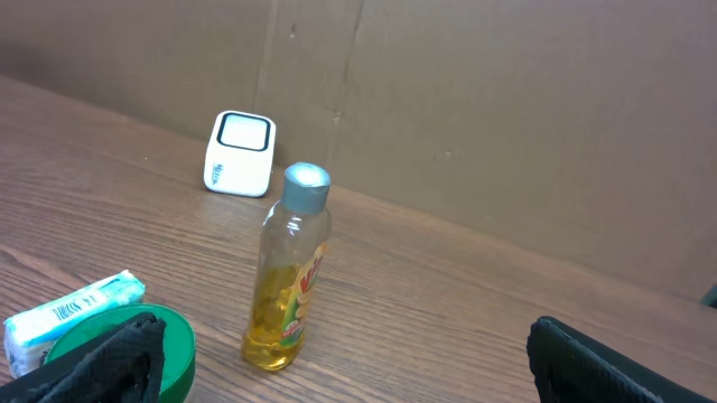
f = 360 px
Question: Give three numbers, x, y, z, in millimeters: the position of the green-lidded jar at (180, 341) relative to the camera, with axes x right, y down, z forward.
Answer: -94, 77, 194

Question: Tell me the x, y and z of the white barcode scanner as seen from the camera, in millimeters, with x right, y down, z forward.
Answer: -162, -71, 512

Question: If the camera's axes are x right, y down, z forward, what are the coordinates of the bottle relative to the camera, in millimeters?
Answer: -38, 15, 239

